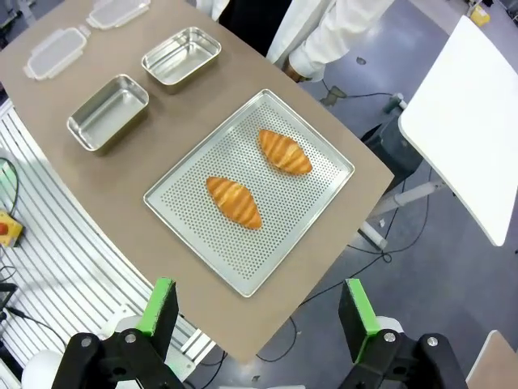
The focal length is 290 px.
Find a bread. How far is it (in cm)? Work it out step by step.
Position in the image: (234, 203)
Endpoints: (216, 176), (256, 229)
Size in the image = sqrt((256 - 216)**2 + (229 - 176)**2) = 66 px
Physical size ~ 13.8 cm
Distance from the camera = focal length * physical size / size in the image = 290 * 13.8 / 66 = 60.6 cm
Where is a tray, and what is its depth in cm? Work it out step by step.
Position in the image: (324, 174)
Endpoints: (202, 142), (303, 236)
Size in the image = sqrt((303 - 202)**2 + (236 - 142)**2) = 138 px
Physical size ~ 30.9 cm
Distance from the camera = focal length * physical size / size in the image = 290 * 30.9 / 138 = 64.9 cm
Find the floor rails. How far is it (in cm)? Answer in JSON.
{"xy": [57, 267], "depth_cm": 64.6}
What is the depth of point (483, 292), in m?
1.712
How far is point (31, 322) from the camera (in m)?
0.590
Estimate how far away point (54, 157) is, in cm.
57.9
